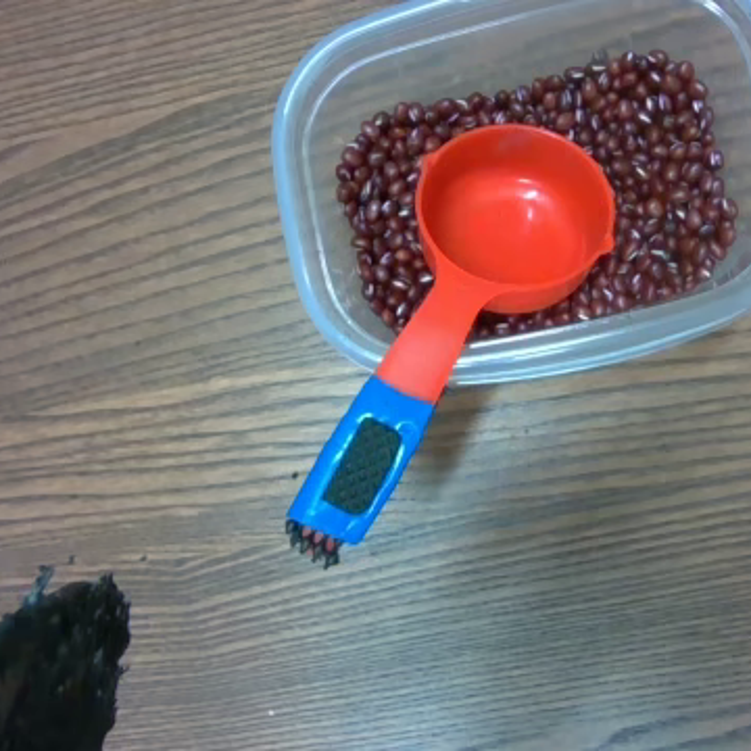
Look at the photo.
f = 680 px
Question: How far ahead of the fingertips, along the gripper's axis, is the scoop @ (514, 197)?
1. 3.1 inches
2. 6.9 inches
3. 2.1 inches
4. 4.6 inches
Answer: 2.

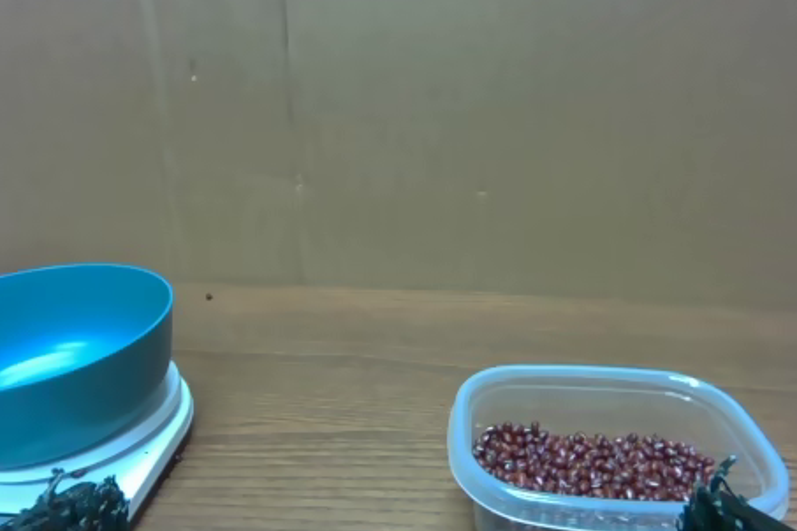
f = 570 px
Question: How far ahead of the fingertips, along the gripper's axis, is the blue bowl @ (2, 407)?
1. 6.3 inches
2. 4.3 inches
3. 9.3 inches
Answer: 1.

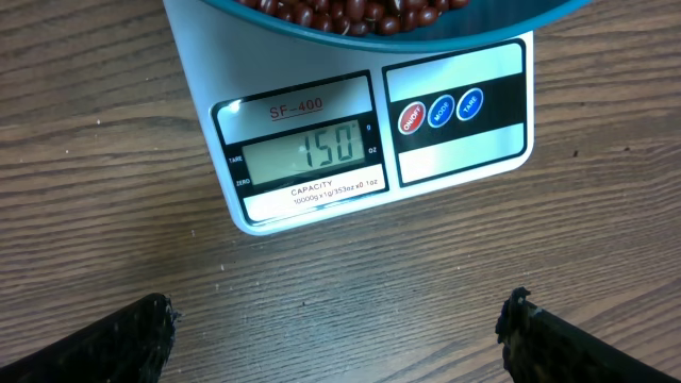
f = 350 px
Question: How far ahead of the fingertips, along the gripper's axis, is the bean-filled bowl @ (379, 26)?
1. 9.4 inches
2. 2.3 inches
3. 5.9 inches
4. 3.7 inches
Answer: 2.

